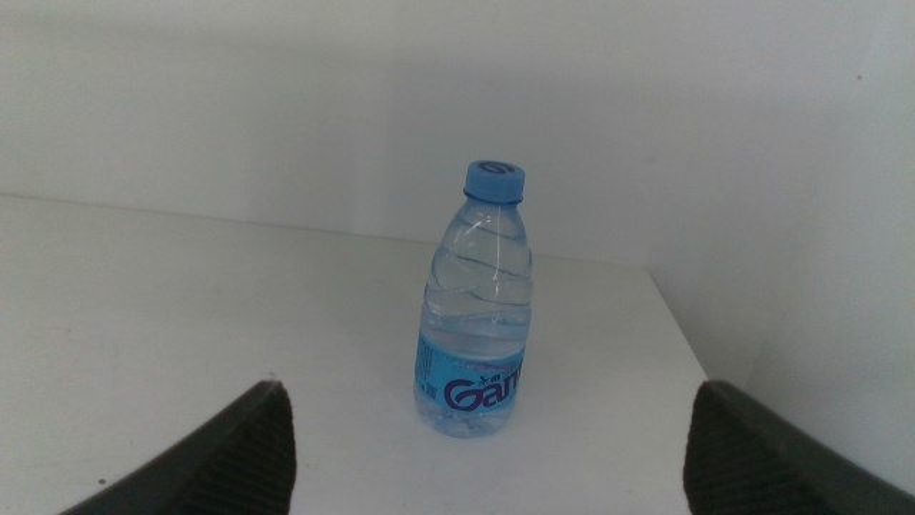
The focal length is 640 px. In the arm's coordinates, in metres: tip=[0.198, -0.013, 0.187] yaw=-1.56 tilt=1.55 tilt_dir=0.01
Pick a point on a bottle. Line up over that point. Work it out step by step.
Bottle: pixel (475, 319)
Going straight down, the gripper lands: below the picture
Offset right in the picture ≈ 0.013 m
Offset up in the picture ≈ 0.221 m
Picture right, in the arm's axes = (cos(yaw), sin(yaw)) = (cos(-1.56), sin(-1.56)) = (0.011, -1.000)
Picture up, in the arm's axes = (-sin(yaw), cos(yaw)) = (1.000, 0.011)
Move = offset right * picture right + offset up * picture up = 0.013 * (0.011, -1.000) + 0.221 * (1.000, 0.011) = (0.221, -0.011) m
Goal = tip + move = (0.198, -0.013) + (0.221, -0.011) = (0.419, -0.024) m
Distance to move = sqrt(0.221^2 + (-0.011)^2) = 0.221 m
Lined up before moving (within 0.02 m)? 0.221 >= 0.02, so no
